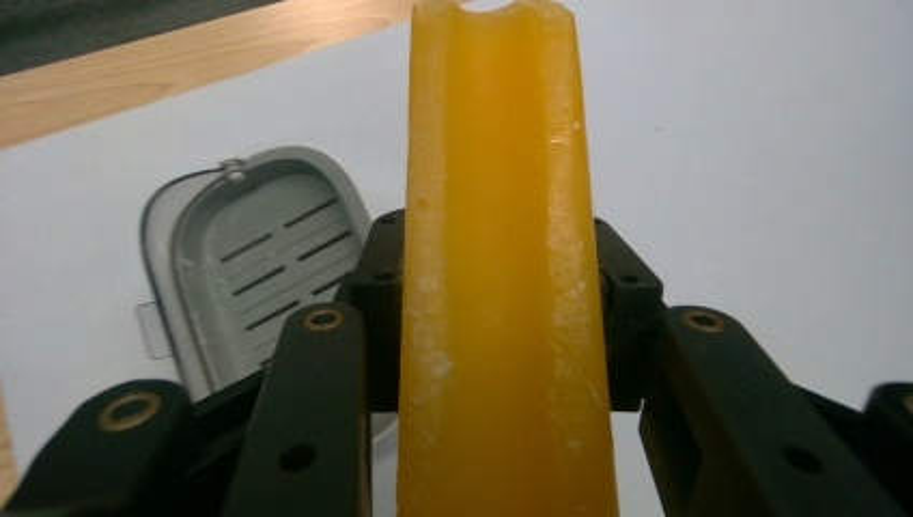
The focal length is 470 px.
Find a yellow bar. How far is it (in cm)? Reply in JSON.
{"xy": [504, 429], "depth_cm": 6.9}
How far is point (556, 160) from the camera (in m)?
0.08
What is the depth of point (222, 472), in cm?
6.4
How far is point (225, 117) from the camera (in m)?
0.25
